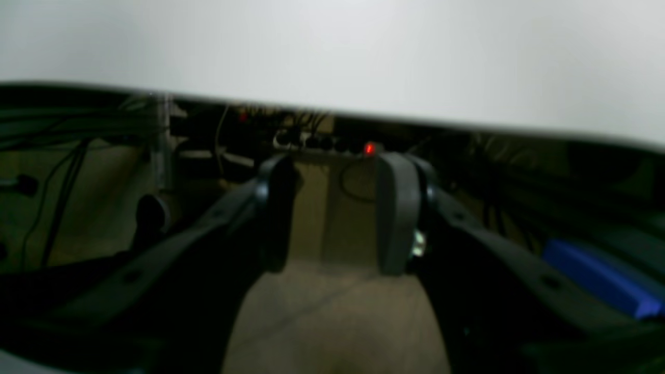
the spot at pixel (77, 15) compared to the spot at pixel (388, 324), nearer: The spot at pixel (77, 15)
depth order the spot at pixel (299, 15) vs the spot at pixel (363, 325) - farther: The spot at pixel (363, 325)
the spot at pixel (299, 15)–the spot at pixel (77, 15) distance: 0.108 m
